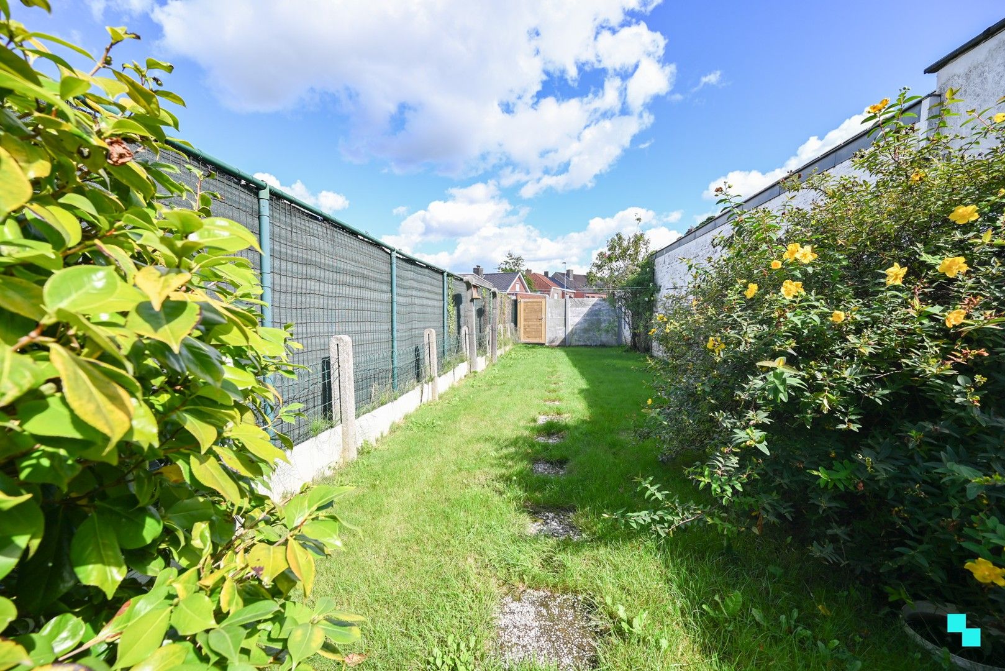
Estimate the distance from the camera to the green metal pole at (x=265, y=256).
4.16 metres
